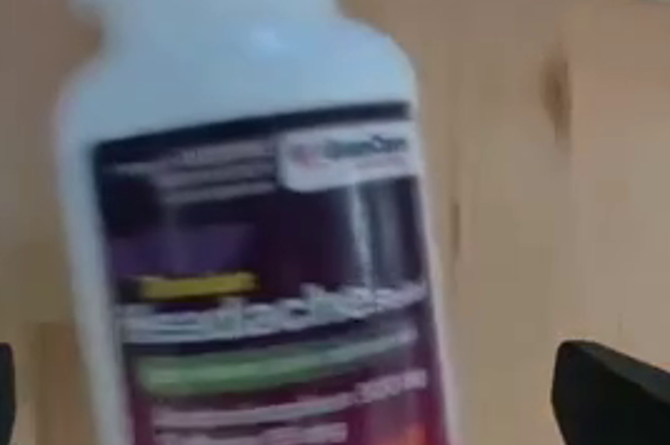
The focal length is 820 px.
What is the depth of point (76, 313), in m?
0.177
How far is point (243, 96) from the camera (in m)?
0.117
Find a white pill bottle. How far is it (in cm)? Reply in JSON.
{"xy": [238, 126], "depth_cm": 11.6}
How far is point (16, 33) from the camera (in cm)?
17.1
